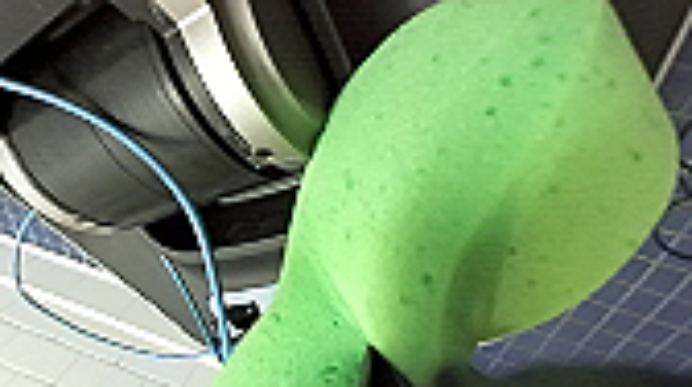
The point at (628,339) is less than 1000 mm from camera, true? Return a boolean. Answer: true
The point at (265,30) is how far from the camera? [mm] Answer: 143
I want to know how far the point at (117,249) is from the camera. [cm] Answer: 34.3
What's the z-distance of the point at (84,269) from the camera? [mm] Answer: 942
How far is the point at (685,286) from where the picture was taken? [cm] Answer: 54.9
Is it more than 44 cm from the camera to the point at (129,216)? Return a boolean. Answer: false
